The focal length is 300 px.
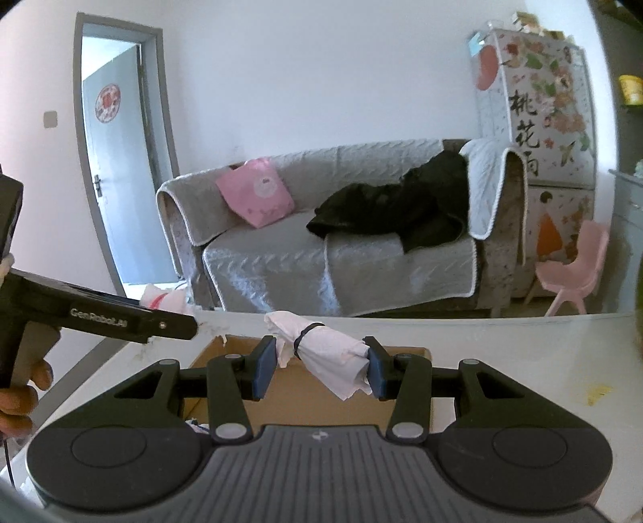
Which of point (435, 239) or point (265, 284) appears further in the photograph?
point (265, 284)

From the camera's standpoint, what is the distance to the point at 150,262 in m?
2.114

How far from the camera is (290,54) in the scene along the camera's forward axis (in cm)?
141.7

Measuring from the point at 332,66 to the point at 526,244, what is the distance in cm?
139.0

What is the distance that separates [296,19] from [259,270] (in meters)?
1.510

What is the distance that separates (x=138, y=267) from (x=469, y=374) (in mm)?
2591

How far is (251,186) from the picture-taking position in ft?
4.928

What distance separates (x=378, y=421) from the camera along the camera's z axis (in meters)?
0.319

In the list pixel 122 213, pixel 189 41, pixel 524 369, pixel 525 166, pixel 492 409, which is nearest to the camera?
pixel 492 409

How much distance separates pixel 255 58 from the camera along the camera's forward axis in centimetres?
145.9

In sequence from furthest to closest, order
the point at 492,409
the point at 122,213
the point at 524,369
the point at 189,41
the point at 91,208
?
the point at 122,213 → the point at 189,41 → the point at 91,208 → the point at 524,369 → the point at 492,409

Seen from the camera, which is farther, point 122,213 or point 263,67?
point 122,213

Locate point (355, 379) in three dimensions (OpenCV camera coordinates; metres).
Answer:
(0.015, 0.042, 0.117)

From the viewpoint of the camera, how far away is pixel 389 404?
0.340 meters

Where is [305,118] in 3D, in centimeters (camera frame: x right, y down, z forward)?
(-8.5, -90.8, 158.1)

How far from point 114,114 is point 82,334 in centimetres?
163.2

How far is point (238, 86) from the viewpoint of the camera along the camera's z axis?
1.561 meters

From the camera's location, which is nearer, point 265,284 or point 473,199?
point 473,199

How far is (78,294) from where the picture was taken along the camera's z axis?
117 millimetres

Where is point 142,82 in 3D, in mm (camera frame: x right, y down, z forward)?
(-1258, -1362, 1522)

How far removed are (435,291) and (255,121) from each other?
1417 mm

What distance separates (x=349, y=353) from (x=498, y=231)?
107.0 centimetres

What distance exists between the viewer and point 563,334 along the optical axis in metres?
0.376
